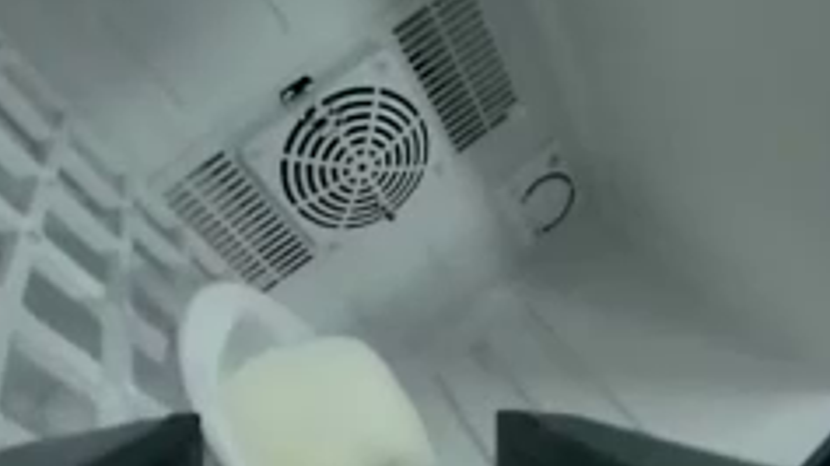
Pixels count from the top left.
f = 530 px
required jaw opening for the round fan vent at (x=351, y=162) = 8.1 cm
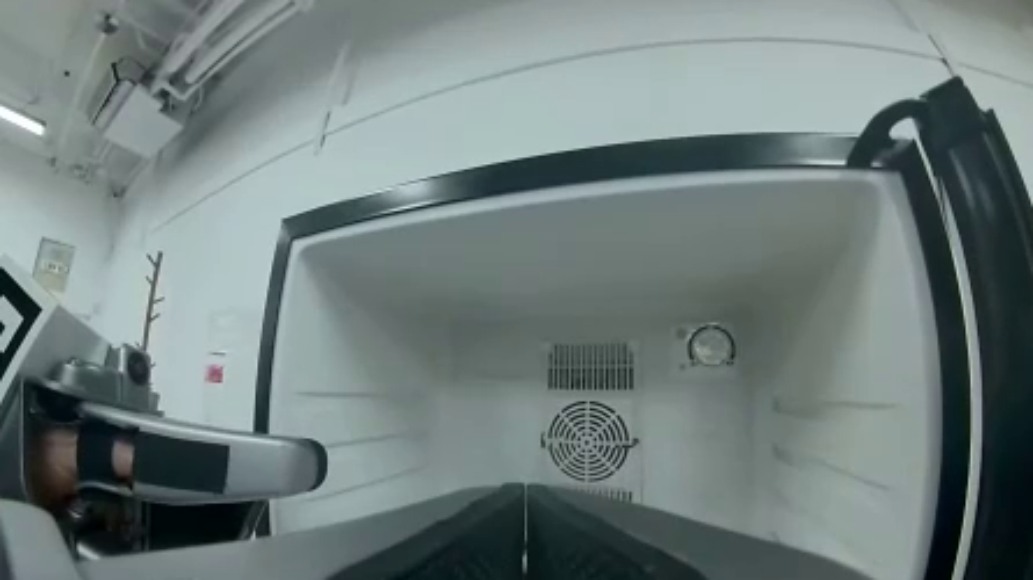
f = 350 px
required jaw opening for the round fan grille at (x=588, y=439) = 8.0 cm
